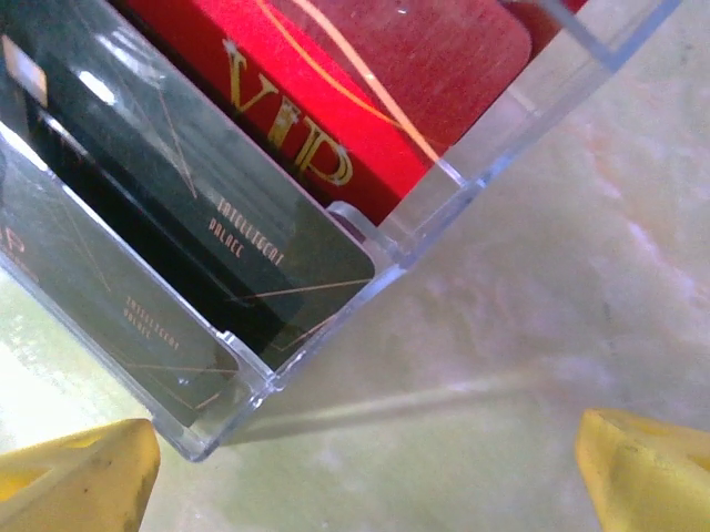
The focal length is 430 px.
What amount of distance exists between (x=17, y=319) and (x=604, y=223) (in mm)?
188

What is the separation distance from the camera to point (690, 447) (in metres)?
0.072

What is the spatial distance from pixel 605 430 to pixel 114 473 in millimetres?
94

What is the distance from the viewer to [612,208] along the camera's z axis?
0.512 feet

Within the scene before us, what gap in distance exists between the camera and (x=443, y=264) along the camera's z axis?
5.55 inches

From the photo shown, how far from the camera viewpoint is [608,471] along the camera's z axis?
0.083 metres

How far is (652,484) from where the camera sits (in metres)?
0.071

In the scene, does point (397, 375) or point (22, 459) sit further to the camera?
point (397, 375)

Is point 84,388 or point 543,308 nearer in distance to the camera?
point 84,388

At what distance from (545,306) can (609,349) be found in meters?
0.027

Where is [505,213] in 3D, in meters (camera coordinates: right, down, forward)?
(0.051, -0.018, 0.148)

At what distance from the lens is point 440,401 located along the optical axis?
0.133 meters

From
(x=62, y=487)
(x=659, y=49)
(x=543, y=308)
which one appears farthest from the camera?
(x=659, y=49)

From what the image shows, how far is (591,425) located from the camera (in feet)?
0.289

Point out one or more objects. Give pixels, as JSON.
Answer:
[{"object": "clear tray", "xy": [466, 167]}]

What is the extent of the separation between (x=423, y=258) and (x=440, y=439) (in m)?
0.056

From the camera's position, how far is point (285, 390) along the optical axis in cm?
12.6

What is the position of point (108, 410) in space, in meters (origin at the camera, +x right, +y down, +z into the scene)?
(-0.069, 0.040, 0.117)
